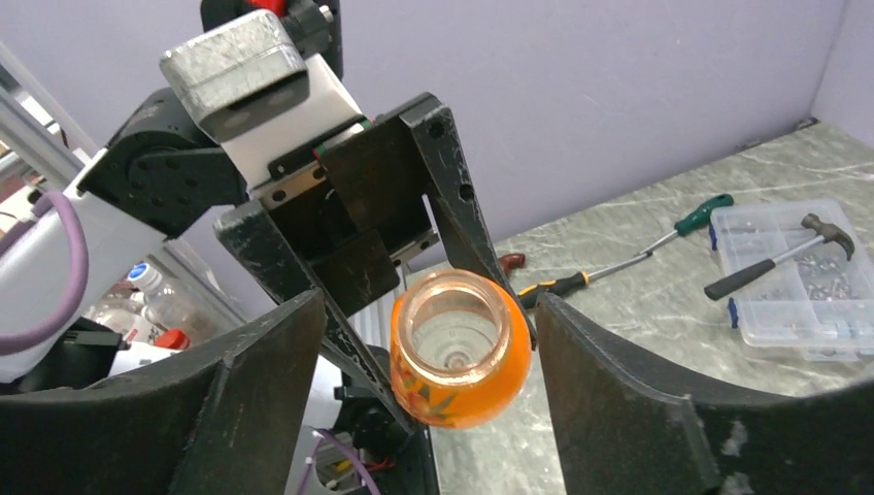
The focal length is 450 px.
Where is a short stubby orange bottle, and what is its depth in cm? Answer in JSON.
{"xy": [460, 325], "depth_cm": 16.0}
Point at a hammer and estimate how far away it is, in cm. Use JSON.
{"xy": [830, 232], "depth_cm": 49.5}
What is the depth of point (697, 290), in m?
0.56
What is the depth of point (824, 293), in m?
0.47
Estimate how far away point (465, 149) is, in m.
0.64
